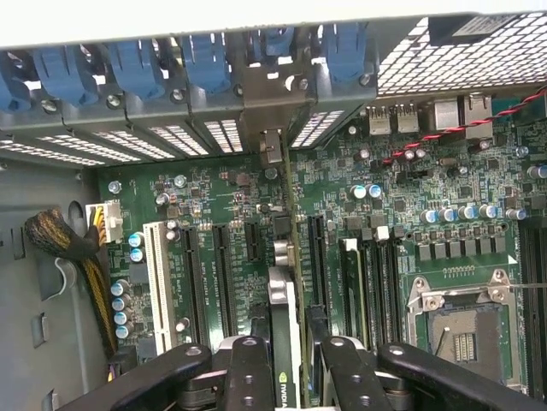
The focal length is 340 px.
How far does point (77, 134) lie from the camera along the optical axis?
0.398 feet

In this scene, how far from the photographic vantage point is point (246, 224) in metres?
0.214

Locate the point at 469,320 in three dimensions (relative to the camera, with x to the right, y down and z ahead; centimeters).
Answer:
(13.4, 7.5, 22.6)

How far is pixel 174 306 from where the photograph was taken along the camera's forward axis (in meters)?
0.218

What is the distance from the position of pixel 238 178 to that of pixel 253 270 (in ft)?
0.199

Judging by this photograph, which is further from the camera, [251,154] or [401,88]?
[251,154]

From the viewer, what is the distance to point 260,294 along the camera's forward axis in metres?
0.221

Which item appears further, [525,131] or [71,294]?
[525,131]

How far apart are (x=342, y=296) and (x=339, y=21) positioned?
0.184 m

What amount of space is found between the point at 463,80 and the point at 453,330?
15.9cm

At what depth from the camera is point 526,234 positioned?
0.226 metres

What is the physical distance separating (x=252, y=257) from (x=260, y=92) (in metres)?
0.128

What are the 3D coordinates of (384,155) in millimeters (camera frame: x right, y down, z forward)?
(73, -35, 220)

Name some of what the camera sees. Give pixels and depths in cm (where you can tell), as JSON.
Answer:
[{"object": "gpu", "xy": [287, 313]}, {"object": "motherboard", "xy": [410, 206], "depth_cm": 22.4}, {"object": "processor socket", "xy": [461, 330], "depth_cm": 22.6}]

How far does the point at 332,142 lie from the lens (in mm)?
220

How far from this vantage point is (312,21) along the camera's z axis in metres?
0.068

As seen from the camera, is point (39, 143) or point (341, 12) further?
point (39, 143)

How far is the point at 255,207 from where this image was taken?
8.64 inches
